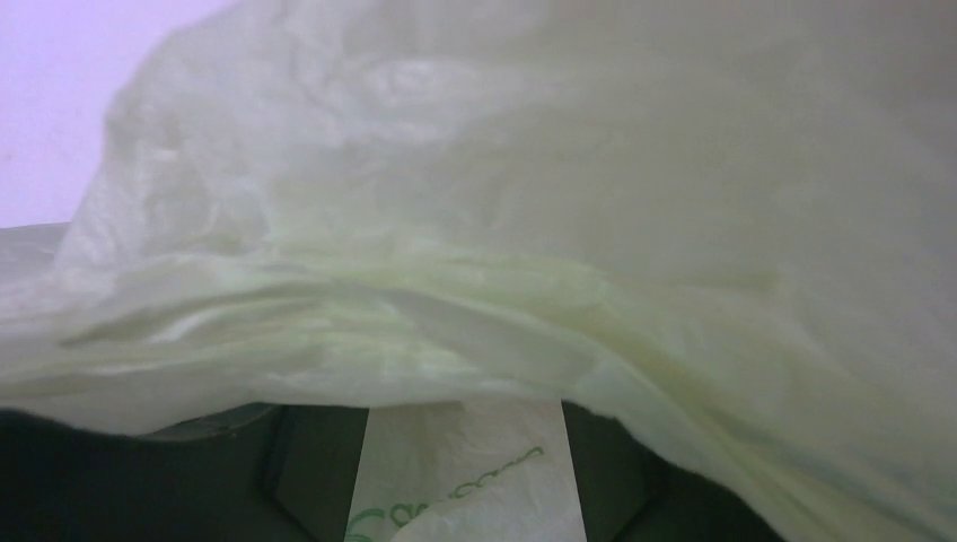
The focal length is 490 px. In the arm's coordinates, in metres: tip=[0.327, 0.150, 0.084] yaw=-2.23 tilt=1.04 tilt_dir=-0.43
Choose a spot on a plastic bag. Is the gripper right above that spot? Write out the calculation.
Plastic bag: pixel (596, 203)
Where the gripper would land: (511, 331)
Error right in the picture ≈ 0.031 m
Error up in the picture ≈ 0.058 m
Picture right, in the arm's axes = (cos(yaw), sin(yaw)) = (cos(-2.23), sin(-2.23)) = (-0.612, -0.790)
Picture up, in the arm's axes = (-sin(yaw), cos(yaw)) = (0.790, -0.612)
Move = error right · picture right + error up · picture up = 0.031 · (-0.612, -0.790) + 0.058 · (0.790, -0.612) = (0.027, -0.060) m
Target = tip + move = (0.327, 0.150) + (0.027, -0.060) = (0.354, 0.090) m
Length of the move = √(0.027² + (-0.060)²) = 0.066 m
Lined up (within 0.02 m)? 0.066 ≥ 0.02, so no
